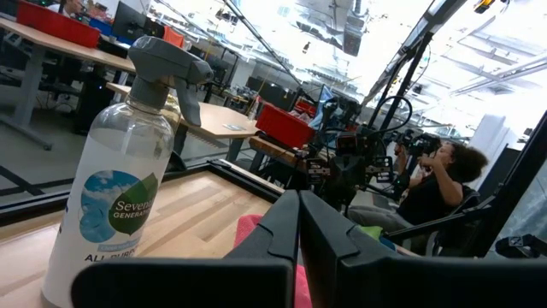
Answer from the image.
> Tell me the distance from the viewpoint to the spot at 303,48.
215.1 in.
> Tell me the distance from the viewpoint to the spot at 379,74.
211.4 in.
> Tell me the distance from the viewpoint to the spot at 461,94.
199.7 in.
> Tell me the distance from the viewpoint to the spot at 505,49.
161.7 in.
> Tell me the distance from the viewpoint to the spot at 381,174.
23.5 in.
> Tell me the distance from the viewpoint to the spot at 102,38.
140.4 in.
